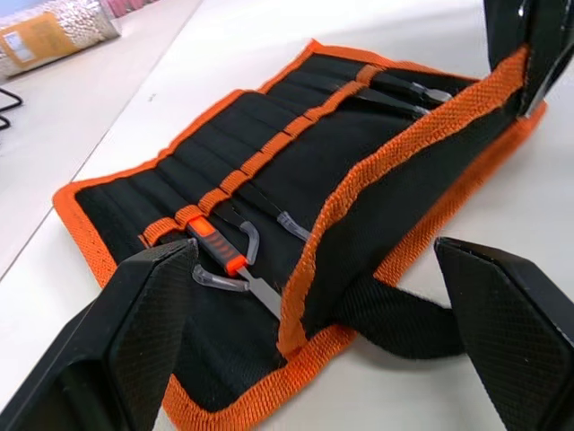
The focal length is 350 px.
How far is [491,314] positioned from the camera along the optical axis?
75 mm

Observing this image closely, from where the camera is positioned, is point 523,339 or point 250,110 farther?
point 250,110

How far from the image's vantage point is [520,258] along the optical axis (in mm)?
75

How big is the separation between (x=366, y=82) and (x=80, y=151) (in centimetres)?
23.8

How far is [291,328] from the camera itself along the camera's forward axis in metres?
0.12

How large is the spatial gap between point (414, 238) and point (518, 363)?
0.256 feet

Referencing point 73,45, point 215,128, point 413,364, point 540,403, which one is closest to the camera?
point 540,403

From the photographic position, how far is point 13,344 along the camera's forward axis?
0.573ft

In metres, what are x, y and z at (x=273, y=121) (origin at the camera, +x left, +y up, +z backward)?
(0.008, 0.058, -0.221)

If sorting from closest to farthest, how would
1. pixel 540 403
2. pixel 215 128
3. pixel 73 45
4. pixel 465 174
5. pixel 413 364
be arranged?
pixel 540 403 → pixel 413 364 → pixel 465 174 → pixel 215 128 → pixel 73 45

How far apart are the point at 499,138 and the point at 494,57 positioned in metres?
0.06

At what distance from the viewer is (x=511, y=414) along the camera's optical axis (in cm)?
6.9

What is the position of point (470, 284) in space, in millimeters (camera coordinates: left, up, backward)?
(-44, -17, -84)

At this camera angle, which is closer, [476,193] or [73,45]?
[476,193]

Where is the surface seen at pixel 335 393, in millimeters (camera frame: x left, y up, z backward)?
(-16, -59, -116)

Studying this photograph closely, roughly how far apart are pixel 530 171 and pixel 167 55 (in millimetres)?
380

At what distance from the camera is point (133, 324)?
0.204 ft

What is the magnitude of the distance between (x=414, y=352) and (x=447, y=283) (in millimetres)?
28

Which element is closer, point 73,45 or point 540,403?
point 540,403

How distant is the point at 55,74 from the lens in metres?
0.47

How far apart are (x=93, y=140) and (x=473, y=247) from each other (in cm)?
31.2

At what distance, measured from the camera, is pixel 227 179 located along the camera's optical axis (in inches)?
7.64

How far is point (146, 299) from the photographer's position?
0.07 meters
